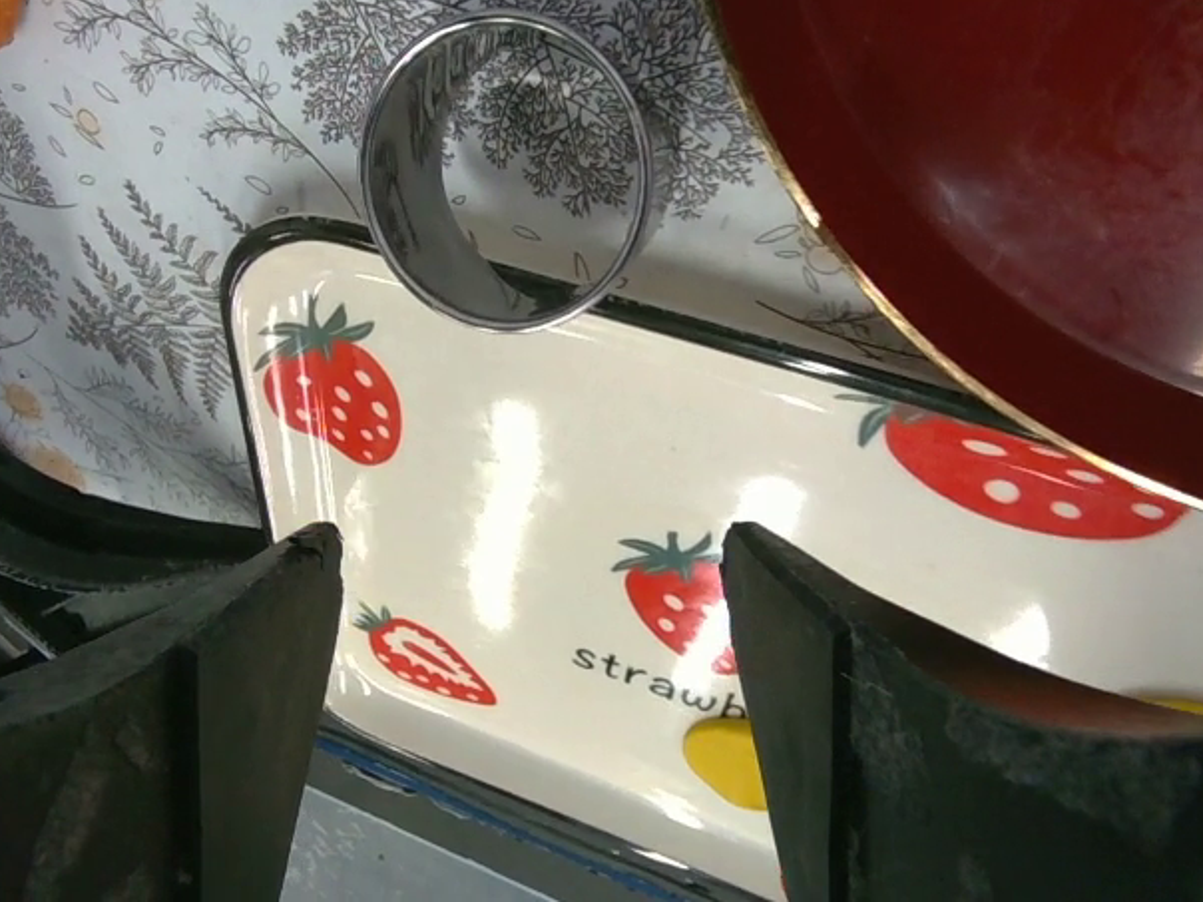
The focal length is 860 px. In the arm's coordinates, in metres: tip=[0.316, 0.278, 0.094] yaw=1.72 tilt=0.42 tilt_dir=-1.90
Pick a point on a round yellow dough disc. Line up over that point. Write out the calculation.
Round yellow dough disc: pixel (718, 747)
Spot straight below the gripper: (652, 322)
Offset right in the image ≈ 0.036 m
Offset up in the image ≈ -0.182 m
Image right, in the arm's axes = (cos(yaw), sin(yaw)) = (cos(1.72), sin(1.72)) = (-0.149, 0.989)
Image up, in the arm's axes = (-sin(yaw), cos(yaw)) = (-0.989, -0.149)
Move = offset right × image right + offset up × image up = 0.036 × (-0.149, 0.989) + (-0.182) × (-0.989, -0.149) = (0.175, 0.063) m
Goal = tip + move = (0.316, 0.278) + (0.175, 0.063) = (0.491, 0.341) m
Distance to move = √(0.175² + 0.063²) = 0.186 m
Lined up already (within 0.02 m)? 0.186 ≥ 0.02, so no
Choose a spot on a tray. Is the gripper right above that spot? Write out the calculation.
Tray: pixel (530, 468)
Spot straight below the gripper: (652, 322)
Offset right in the image ≈ -0.038 m
Offset up in the image ≈ -0.069 m
Image right, in the arm's axes = (cos(yaw), sin(yaw)) = (cos(1.72), sin(1.72)) = (-0.149, 0.989)
Image up, in the arm's axes = (-sin(yaw), cos(yaw)) = (-0.989, -0.149)
Move = offset right × image right + offset up × image up = -0.038 × (-0.149, 0.989) + (-0.069) × (-0.989, -0.149) = (0.074, -0.027) m
Goal = tip + move = (0.316, 0.278) + (0.074, -0.027) = (0.390, 0.251) m
Distance to move = √(0.074² + (-0.027)²) = 0.079 m
Lined up (within 0.02 m)? 0.079 ≥ 0.02, so no
